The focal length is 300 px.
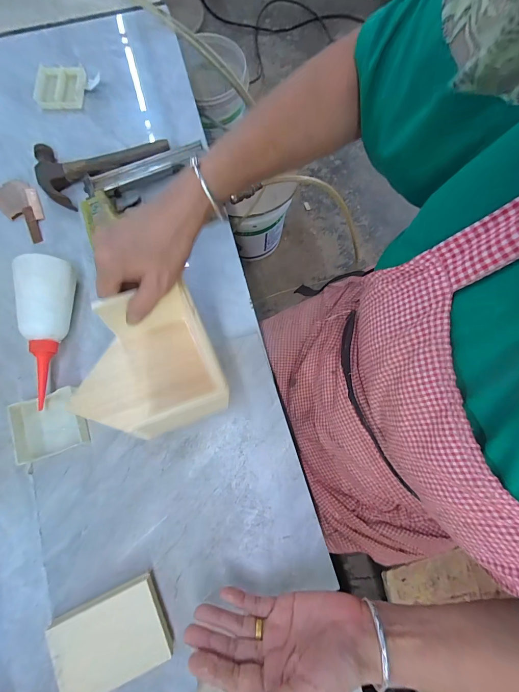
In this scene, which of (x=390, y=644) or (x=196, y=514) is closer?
(x=390, y=644)

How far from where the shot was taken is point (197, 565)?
1.053ft

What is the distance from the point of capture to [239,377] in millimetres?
375

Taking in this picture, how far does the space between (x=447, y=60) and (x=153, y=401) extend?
13.58 inches

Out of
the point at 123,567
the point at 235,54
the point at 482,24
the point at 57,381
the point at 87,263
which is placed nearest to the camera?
the point at 482,24

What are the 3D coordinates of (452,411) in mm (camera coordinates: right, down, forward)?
(126, 44, 197)

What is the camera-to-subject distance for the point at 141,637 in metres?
0.287

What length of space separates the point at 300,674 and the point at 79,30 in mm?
896

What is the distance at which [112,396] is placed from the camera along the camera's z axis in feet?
1.013

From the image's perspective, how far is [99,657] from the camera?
0.279 meters

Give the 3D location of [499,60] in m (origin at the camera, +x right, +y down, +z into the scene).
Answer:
(0.125, -0.147, 0.163)

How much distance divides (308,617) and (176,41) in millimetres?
810

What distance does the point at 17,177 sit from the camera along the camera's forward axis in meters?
0.454

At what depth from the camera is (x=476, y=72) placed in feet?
0.559

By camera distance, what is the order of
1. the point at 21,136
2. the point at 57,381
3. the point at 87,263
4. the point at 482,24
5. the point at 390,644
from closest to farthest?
1. the point at 482,24
2. the point at 390,644
3. the point at 57,381
4. the point at 87,263
5. the point at 21,136

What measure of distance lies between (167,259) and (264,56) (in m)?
1.706

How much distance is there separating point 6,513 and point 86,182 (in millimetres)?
428

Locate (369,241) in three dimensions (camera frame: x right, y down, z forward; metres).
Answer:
(0.436, -0.408, 1.217)

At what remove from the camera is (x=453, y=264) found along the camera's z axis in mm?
195

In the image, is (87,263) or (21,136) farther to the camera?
(21,136)

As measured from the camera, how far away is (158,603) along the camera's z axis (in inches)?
11.88

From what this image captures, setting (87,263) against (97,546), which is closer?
(97,546)

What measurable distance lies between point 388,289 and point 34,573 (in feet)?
1.550
